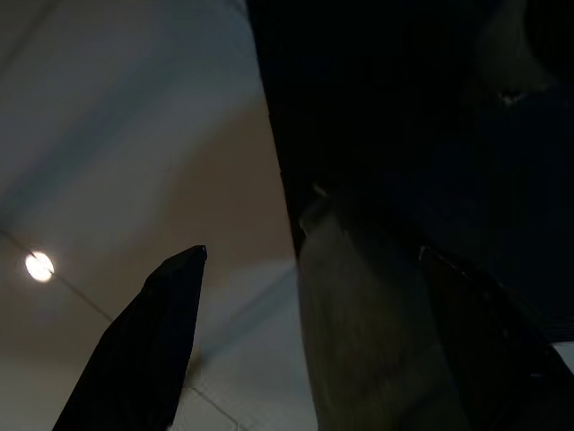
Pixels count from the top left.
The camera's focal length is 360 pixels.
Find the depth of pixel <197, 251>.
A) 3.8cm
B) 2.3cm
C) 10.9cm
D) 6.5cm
C) 10.9cm
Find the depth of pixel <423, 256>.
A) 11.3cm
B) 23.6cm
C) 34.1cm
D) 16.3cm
A) 11.3cm
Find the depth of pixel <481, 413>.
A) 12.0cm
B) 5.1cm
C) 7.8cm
C) 7.8cm
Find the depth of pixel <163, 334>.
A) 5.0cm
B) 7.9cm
B) 7.9cm
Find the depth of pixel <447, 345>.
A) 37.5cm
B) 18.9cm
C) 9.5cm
C) 9.5cm
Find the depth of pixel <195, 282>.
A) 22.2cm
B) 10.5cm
B) 10.5cm
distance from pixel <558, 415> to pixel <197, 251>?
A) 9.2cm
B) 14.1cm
A) 9.2cm
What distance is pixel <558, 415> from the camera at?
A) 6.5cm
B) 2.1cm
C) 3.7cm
A) 6.5cm
